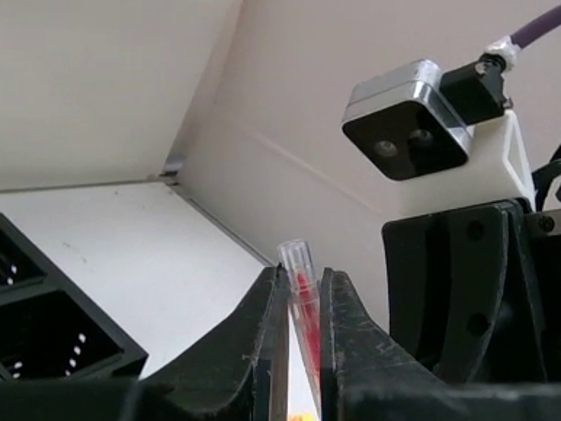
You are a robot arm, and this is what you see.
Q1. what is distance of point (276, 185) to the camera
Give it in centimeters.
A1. 95.1 centimeters

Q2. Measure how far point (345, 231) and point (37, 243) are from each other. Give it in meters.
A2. 0.432 meters

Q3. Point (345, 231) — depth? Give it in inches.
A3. 34.9 inches

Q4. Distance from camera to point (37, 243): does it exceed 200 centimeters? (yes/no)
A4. No

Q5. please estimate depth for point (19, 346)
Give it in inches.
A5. 17.3 inches

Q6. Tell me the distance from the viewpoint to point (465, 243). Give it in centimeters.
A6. 19.3 centimeters

